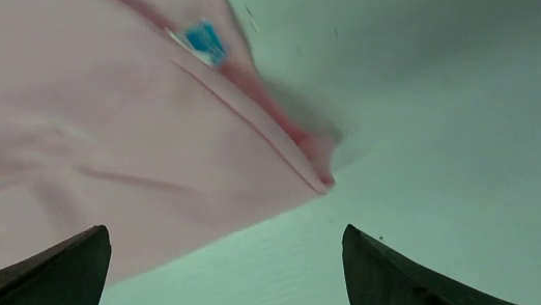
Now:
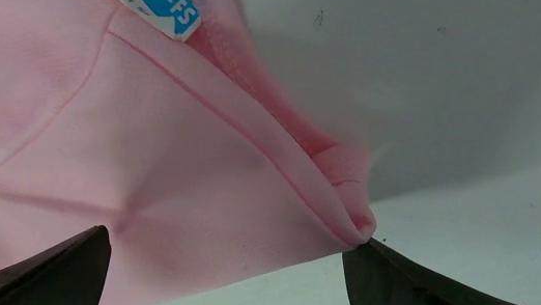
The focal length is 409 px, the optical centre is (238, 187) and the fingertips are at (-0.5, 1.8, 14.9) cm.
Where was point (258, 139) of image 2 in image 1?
[263, 132]
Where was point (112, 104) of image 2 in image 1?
[170, 108]
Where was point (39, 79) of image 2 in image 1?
[123, 93]
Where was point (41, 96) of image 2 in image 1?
[123, 104]
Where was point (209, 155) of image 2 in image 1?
[230, 141]
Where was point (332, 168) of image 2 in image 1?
[308, 150]
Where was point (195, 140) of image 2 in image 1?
[221, 132]
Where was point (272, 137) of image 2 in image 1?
[272, 131]
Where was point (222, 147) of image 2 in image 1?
[241, 138]
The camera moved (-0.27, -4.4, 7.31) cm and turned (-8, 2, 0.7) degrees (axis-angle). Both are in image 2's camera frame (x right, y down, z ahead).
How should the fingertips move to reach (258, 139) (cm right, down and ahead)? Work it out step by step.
Match in image 1: (263, 132)
Lens distortion: small
Corrected for the turn = (263, 132) rotated by (8, -2, -0.7) degrees = (248, 72)
Parallax in y = 72 - 139 = -67 px
Pixels from centre = 72 - 187 = -115 px
Depth = (focal length * move down - pixels from centre * move ahead) / parallax = (409 * (-4.4) - (-115) * 7.31) / (-67) = (-1799.6 - (-840.65)) / (-67) = -958.95 / (-67) = 14.3 cm
Right of the camera = (x - centre x) * depth / focal length = (258 - 238) * 14.3 / 409 = 0.7 cm
Down from the camera = (y - centre y) * depth / focal length = (139 - 187) * 14.3 / 409 = -1.7 cm
From the fingertips = (right, down, depth) - fingertips = (0.7, -1.7, 14.3) - (-0.5, 1.8, 14.9) = (1.2, -3.5, -0.6) cm
If I closed now, would that point be between the fingertips? no
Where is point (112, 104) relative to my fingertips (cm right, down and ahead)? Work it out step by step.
Match in image 1: (170, 108)
Lens distortion: small
Corrected for the turn = (170, 108) rotated by (8, -2, -0.7) degrees = (151, 47)
Parallax in y = 47 - 104 = -57 px
Pixels from centre = 47 - 187 = -140 px
Depth = (focal length * move down - pixels from centre * move ahead) / parallax = (409 * (-4.4) - (-140) * 7.31) / (-57) = (-1799.6 - (-1023.4)) / (-57) = -776.2 / (-57) = 13.6 cm
Right of the camera = (x - centre x) * depth / focal length = (112 - 238) * 13.6 / 409 = -4.2 cm
Down from the camera = (y - centre y) * depth / focal length = (104 - 187) * 13.6 / 409 = -2.8 cm
From the fingertips = (right, down, depth) - fingertips = (-4.2, -2.8, 13.6) - (-0.5, 1.8, 14.9) = (-3.7, -4.6, -1.3) cm
If I closed now, would that point be between the fingertips? no
